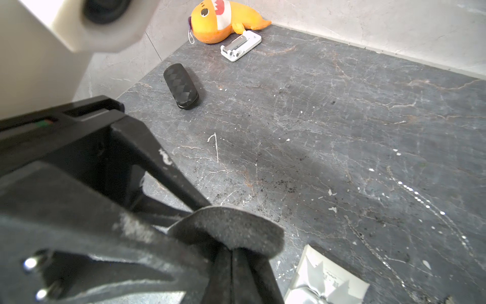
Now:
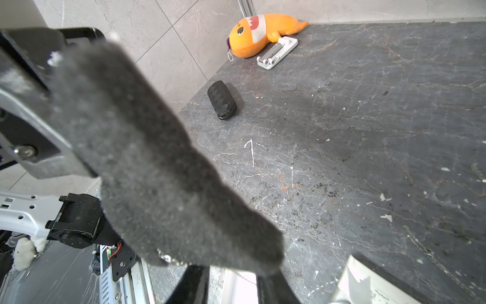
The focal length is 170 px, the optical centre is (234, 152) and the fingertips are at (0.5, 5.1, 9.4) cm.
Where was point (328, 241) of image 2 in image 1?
[288, 233]
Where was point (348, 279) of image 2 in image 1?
[307, 266]
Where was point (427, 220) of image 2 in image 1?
[360, 210]
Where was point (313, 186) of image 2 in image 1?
[275, 182]
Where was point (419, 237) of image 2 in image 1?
[354, 224]
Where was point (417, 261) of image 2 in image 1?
[353, 243]
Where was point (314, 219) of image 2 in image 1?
[276, 213]
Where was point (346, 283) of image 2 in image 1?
[305, 269]
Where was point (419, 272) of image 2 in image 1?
[353, 252]
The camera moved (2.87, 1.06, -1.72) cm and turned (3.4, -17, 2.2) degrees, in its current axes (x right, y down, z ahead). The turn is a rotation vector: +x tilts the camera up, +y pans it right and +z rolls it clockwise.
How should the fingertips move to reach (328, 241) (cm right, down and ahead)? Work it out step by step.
Same point in image 1: (288, 233)
Lens distortion: small
With the camera's turn undone = (288, 233) rotated by (-3.4, 17, -2.2) degrees = (359, 257)
Shift in x = 359 - 328 = 31 px
Pixels from centre = 359 - 234 = 125 px
Depth = (focal length * move right - pixels from centre * move ahead) / shift = (170 * 2.87 - 125 * (-1.72)) / 31 = (487.9 - (-215)) / 31 = 702.9 / 31 = 22.7 cm
Right of the camera: about 12.6 cm
Down from the camera: about 11.1 cm
From the fingertips = (right, down, depth) - fingertips = (12.6, 11.1, 22.7) - (0.5, 5.1, 9.4) = (12.1, 6.0, 13.3) cm
Between the fingers? no
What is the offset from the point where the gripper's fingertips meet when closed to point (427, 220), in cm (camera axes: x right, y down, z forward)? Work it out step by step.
Same point in image 1: (360, 210)
Lens distortion: small
With the camera's turn undone = (360, 210) rotated by (-3.4, 17, -2.2) degrees = (474, 237)
Shift in x = 474 - 427 = 47 px
Pixels from centre = 474 - 234 = 240 px
Depth = (focal length * move right - pixels from centre * move ahead) / shift = (170 * 2.87 - 240 * (-1.72)) / 47 = (487.9 - (-412.8)) / 47 = 900.7 / 47 = 19.2 cm
Right of the camera: about 21.9 cm
Down from the camera: about 7.1 cm
From the fingertips = (right, down, depth) - fingertips = (21.9, 7.1, 19.2) - (0.5, 5.1, 9.4) = (21.4, 2.0, 9.8) cm
Between the fingers? no
